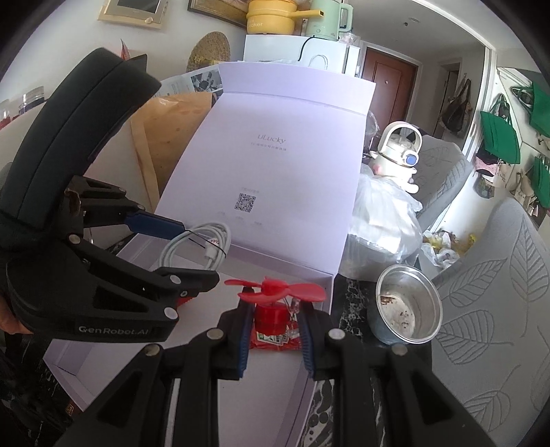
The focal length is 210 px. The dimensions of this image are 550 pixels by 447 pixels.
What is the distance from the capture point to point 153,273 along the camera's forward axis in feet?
0.319

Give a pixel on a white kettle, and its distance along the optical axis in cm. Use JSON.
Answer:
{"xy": [398, 147], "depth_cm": 32.3}

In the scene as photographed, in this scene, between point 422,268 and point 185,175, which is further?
point 422,268

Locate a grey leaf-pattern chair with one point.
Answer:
(498, 292)

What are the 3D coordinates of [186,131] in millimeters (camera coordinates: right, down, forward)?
(-129, -157, 265)

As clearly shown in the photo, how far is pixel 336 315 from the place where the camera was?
232 millimetres

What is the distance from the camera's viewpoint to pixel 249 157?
0.775 feet

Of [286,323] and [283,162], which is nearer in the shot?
[286,323]

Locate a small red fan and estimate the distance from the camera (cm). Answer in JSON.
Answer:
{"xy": [275, 297], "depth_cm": 9.4}

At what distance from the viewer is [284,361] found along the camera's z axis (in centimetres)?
18.3

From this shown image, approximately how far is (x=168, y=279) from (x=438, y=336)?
408mm

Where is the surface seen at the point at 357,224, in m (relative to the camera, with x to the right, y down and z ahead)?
(0.088, -0.014, 0.211)

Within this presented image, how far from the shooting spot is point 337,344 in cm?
6.8

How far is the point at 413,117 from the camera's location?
2.475 meters

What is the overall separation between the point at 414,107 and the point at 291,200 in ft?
12.514

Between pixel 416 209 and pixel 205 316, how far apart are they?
0.320 meters

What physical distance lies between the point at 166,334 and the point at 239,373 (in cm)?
4.5

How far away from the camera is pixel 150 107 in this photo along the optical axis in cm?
21.7

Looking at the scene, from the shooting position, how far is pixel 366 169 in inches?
9.72

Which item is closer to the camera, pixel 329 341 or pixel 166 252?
pixel 329 341
